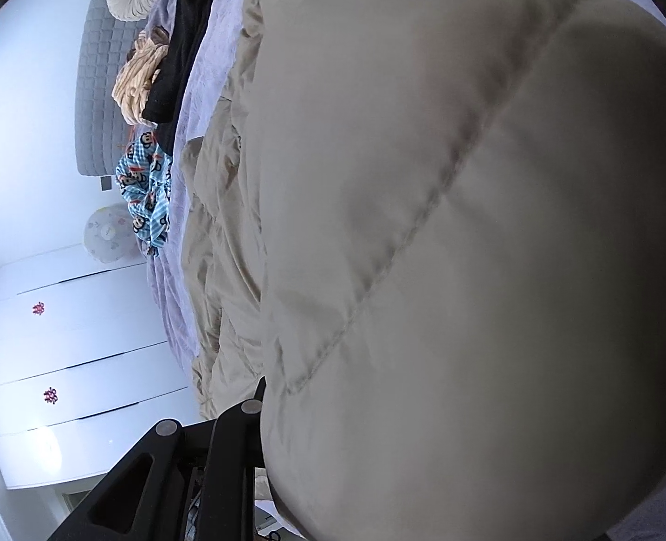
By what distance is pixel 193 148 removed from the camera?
0.23m

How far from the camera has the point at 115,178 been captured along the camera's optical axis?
0.69 meters

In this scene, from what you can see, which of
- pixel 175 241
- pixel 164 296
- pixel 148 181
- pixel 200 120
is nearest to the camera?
pixel 200 120

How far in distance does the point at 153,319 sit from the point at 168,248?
1.38 m

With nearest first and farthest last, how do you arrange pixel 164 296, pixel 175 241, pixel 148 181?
pixel 175 241 < pixel 148 181 < pixel 164 296

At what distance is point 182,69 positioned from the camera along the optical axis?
0.41 meters

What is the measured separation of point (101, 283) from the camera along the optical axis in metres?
1.70

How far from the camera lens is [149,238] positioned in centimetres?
76.7

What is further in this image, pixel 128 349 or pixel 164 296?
pixel 128 349

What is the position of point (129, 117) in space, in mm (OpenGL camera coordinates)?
(-755, 582, -749)

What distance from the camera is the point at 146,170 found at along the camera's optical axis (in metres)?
0.72

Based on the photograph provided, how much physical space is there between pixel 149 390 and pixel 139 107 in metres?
1.65

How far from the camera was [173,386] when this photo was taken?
1.57 metres

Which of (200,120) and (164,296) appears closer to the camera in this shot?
(200,120)

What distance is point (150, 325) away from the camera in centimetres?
173.7

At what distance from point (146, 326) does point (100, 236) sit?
758 millimetres

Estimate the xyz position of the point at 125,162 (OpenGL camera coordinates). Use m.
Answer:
(-0.644, 0.344, -0.673)

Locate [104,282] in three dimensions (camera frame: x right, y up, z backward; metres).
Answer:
(-1.798, -0.074, -1.720)

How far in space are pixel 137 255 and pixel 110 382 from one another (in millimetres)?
1036

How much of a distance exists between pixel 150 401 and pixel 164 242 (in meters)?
1.37

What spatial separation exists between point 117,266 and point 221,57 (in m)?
2.27

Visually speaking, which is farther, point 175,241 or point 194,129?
point 175,241

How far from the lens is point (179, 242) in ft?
1.92
